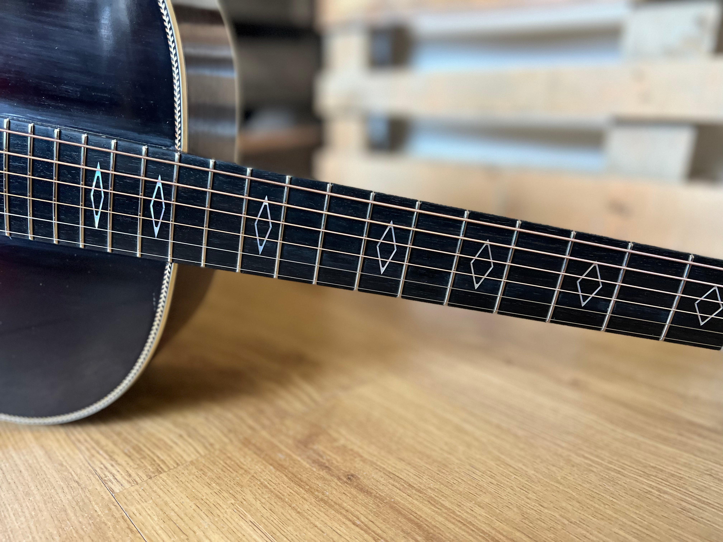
The estimate for the length of the diamond shaped inlay at (93, 194) is 3.2 cm.
The estimated distance from the fret wire at (82, 190) to the diamond shaped inlay at (93, 194) is 0.6 cm.
The longest side of the metal fret at (30, 181) is approximately 5.6 cm.
The estimate for the length of the fret wire at (82, 190) is 5.5 cm.
